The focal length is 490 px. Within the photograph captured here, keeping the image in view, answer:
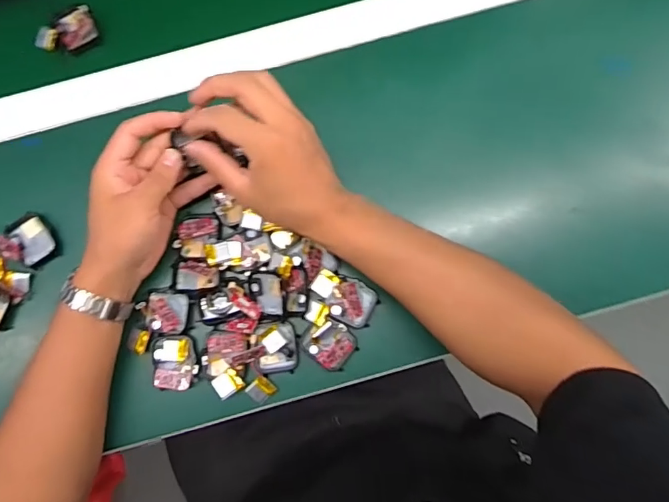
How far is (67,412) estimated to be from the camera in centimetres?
37.0

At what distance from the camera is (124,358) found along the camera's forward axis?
415 millimetres

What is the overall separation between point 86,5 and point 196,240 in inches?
9.61

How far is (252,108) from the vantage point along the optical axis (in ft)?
1.14

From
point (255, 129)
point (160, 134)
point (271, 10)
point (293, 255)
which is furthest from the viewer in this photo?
point (271, 10)

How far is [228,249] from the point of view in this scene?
0.42 m

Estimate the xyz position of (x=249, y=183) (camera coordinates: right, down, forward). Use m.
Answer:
(-0.063, -0.050, 0.363)

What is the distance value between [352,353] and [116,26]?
0.37m

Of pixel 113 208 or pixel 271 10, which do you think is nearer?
pixel 113 208

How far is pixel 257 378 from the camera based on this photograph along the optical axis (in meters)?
0.42

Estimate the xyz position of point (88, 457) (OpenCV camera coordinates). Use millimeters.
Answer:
(-198, 166, 385)

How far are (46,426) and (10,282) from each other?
0.13 meters

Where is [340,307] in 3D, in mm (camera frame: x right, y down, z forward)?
(5, 49, 428)

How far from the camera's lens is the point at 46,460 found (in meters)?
0.36

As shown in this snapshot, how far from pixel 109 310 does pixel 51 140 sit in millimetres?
228

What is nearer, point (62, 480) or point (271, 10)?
point (62, 480)

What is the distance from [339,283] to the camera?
424 mm

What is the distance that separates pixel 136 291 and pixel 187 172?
0.363 ft

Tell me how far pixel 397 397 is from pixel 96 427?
35.5 centimetres

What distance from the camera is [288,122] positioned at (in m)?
0.35

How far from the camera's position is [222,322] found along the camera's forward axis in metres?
0.42

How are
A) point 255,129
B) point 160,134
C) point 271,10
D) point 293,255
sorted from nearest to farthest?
1. point 255,129
2. point 160,134
3. point 293,255
4. point 271,10

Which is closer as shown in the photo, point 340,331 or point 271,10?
point 340,331
